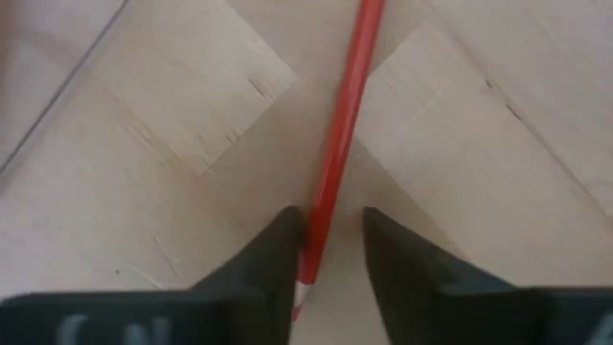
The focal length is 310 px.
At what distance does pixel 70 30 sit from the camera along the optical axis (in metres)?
0.083

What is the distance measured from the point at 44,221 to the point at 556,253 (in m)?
0.166

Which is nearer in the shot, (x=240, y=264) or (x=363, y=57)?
(x=240, y=264)

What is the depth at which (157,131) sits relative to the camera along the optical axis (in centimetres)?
8.9

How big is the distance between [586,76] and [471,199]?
0.176 feet

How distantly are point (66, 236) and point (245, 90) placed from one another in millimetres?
68

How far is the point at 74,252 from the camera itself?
0.092 metres

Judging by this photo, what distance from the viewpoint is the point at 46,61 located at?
8.3 centimetres

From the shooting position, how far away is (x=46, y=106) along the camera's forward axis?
8.5 centimetres

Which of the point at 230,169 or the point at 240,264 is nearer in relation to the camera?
the point at 240,264

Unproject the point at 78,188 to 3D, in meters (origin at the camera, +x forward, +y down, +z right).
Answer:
(0.089, 0.005, -0.066)

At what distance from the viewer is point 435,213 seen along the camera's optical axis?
10.1 cm

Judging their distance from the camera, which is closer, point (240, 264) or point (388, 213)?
point (240, 264)

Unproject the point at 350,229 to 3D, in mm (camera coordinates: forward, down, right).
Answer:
(100, 18, 14)

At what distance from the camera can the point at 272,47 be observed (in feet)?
0.291

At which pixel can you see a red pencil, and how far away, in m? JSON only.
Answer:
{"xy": [337, 152], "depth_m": 0.092}

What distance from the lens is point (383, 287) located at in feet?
0.268

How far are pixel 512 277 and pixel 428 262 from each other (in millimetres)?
67
